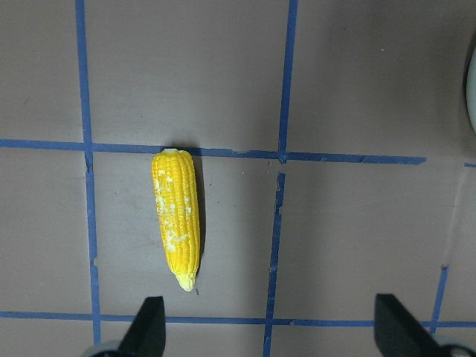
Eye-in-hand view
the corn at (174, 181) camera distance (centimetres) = 39
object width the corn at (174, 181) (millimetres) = 44
